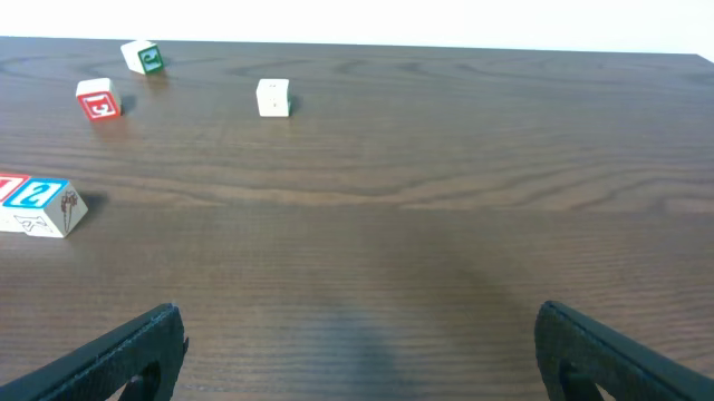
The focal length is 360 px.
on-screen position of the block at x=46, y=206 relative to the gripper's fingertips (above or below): Above.
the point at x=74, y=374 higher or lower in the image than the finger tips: Lower.
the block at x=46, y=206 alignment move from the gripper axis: 210 millimeters left / 35 millimeters down.
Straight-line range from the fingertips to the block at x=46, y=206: 258 millimeters.
